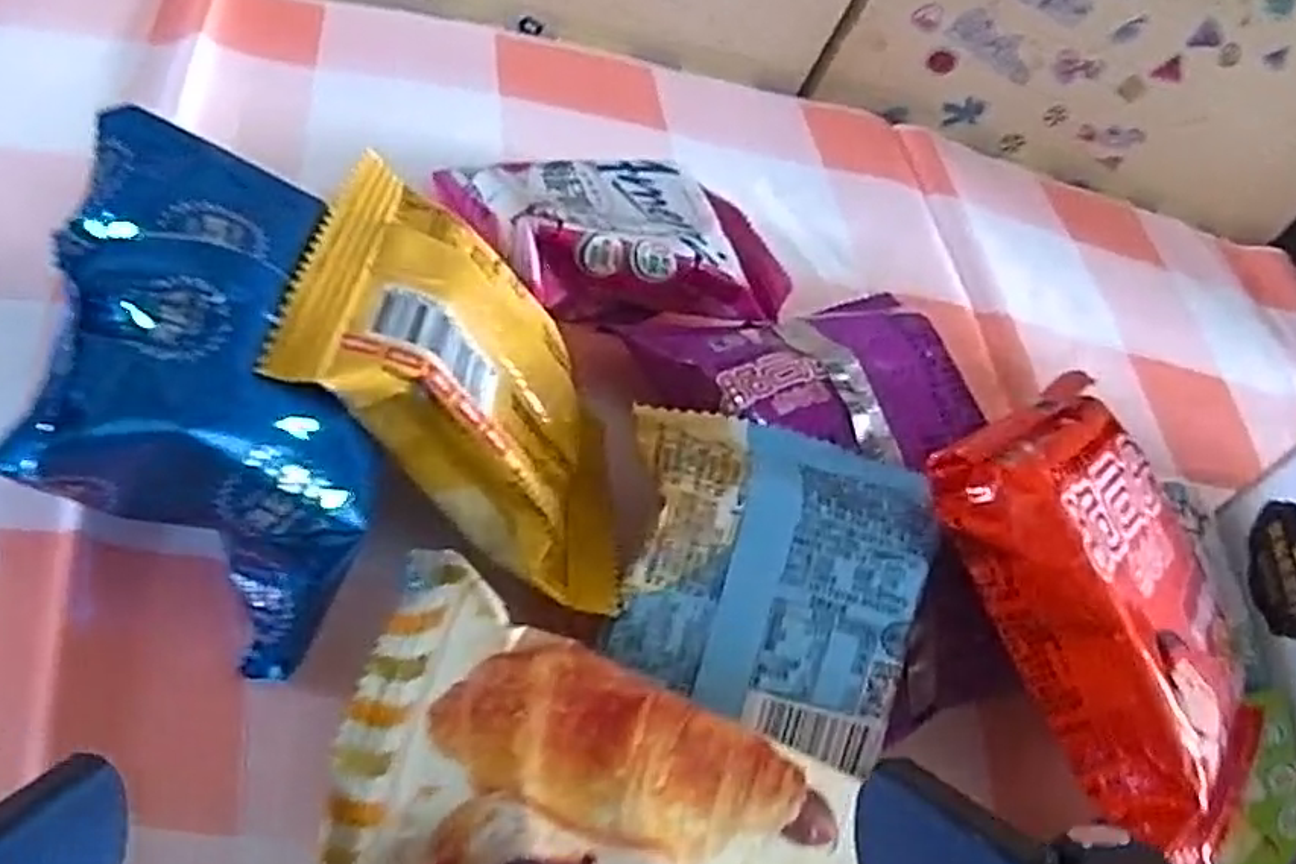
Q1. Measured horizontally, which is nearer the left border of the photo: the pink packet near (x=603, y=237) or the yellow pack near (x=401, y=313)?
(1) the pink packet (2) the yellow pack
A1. 2

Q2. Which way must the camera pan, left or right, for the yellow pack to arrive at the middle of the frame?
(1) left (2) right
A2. 1

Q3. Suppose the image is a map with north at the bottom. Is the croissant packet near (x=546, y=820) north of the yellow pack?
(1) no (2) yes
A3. 2

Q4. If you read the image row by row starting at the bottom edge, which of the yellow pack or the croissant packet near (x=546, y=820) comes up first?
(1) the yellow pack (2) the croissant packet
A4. 2

